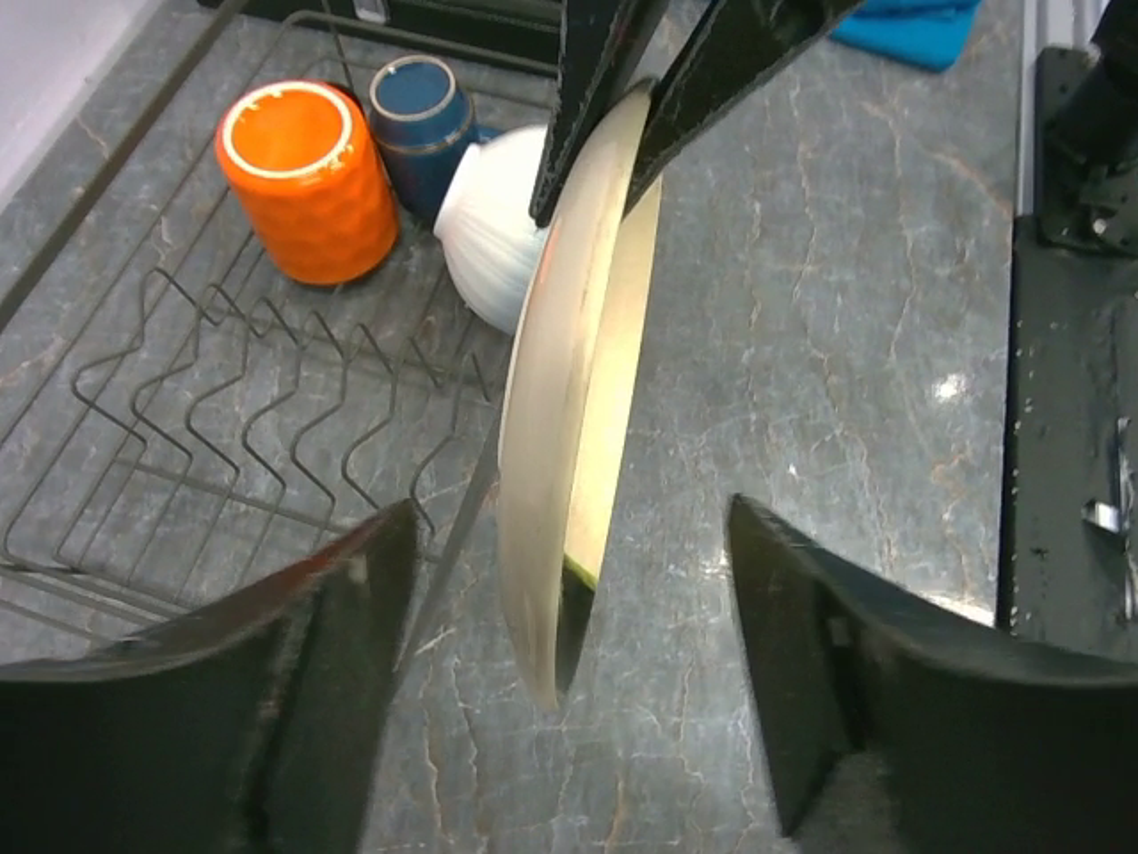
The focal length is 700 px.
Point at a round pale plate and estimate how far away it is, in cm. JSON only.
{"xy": [575, 360], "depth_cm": 10.8}
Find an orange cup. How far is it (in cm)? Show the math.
Pixel: (297, 159)
Edges: (246, 213), (374, 149)
Span in the image = √((374 − 246)² + (213 − 149)²) = 143 px
True span ≈ 8.1 cm
Distance = focal length × true span ÷ span in the image = 700 × 8.1 ÷ 143 = 39.7 cm
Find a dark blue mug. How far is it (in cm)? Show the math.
Pixel: (424, 128)
Edges: (382, 156), (474, 113)
Span in the image = √((474 − 382)² + (156 − 113)²) = 102 px
True span ≈ 6.1 cm
Distance = focal length × true span ÷ span in the image = 700 × 6.1 ÷ 102 = 41.9 cm
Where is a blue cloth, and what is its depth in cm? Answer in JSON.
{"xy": [921, 34], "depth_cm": 54.9}
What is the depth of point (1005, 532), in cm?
41.1
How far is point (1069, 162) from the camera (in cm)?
50.4
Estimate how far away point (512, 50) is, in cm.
53.3
